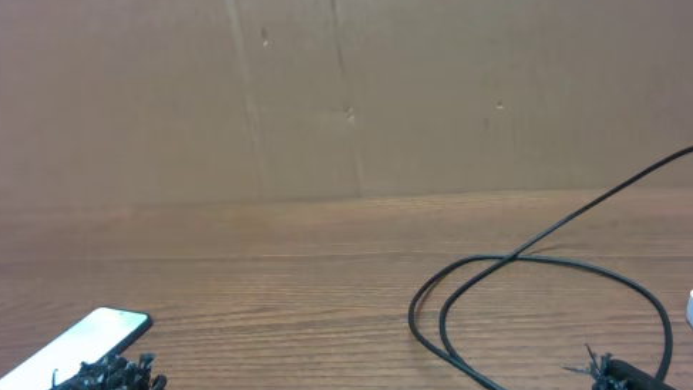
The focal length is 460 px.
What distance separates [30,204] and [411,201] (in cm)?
63.9

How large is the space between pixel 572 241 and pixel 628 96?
0.191m

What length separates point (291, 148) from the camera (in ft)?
2.092

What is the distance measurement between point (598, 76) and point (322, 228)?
0.365 metres

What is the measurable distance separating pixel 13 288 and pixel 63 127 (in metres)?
0.260

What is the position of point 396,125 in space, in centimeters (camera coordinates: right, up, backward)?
(6.4, 8.7, -58.9)

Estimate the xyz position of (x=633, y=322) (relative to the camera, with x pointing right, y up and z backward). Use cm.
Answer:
(22.2, -9.8, -33.8)

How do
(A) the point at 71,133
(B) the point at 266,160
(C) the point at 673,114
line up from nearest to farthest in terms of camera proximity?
(C) the point at 673,114, (B) the point at 266,160, (A) the point at 71,133

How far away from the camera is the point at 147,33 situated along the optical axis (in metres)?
0.626

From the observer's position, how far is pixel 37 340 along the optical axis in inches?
17.94

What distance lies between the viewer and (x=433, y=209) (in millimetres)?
565

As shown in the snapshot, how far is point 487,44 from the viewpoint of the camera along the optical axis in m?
0.527

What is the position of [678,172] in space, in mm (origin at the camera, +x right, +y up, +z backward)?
(390, 26, -518)

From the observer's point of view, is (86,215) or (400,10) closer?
(400,10)

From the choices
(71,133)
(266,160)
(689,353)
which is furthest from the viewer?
(71,133)

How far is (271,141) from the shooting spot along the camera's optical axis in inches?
25.21

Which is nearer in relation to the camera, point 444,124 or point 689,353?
point 689,353

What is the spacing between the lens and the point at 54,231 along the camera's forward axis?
0.712 metres

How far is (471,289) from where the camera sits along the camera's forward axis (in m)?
0.410

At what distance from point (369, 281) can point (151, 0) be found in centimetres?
45.6

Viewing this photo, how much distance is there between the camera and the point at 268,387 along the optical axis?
1.134ft

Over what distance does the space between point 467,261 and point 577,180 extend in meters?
0.213

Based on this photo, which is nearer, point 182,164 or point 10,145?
point 182,164
